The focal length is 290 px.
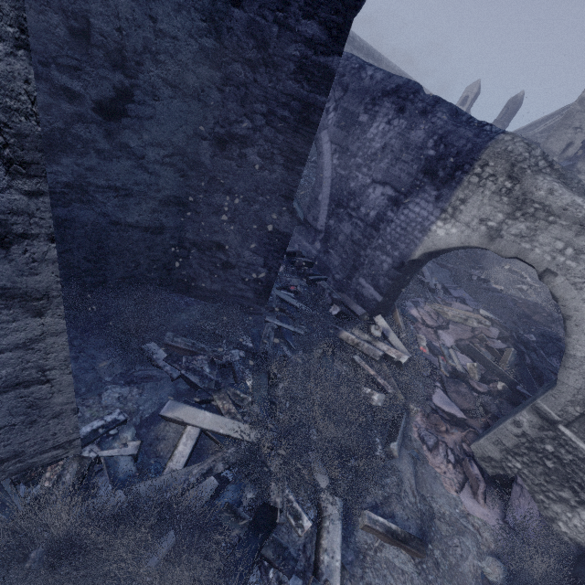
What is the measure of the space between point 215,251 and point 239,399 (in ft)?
8.14

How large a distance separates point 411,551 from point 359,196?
19.6ft

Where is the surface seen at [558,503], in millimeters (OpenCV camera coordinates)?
(3729, 2949, 4094)

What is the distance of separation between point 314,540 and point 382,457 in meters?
1.39

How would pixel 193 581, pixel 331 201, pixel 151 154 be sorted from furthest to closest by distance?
pixel 331 201, pixel 151 154, pixel 193 581

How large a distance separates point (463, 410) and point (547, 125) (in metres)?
27.8

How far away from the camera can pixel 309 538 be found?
319 cm

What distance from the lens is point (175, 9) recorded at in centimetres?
309

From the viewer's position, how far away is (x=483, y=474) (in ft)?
15.3

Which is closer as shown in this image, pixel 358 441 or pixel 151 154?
pixel 151 154

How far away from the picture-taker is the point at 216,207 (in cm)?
461

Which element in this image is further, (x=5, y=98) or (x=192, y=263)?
(x=192, y=263)

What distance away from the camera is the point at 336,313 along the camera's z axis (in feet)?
19.8

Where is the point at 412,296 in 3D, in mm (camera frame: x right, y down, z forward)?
(3686, 126, 8969)

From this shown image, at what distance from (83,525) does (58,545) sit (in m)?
0.28

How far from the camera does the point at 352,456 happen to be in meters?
4.06

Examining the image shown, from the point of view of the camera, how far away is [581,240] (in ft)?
12.4

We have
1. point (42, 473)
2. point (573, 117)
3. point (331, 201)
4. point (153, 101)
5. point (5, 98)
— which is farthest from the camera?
point (573, 117)

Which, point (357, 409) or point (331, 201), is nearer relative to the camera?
point (357, 409)

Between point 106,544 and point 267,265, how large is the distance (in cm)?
394

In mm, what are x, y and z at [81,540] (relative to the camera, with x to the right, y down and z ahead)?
(-1766, 2080, 2451)

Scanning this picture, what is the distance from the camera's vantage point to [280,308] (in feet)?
20.2

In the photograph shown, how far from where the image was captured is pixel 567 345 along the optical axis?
12.9ft
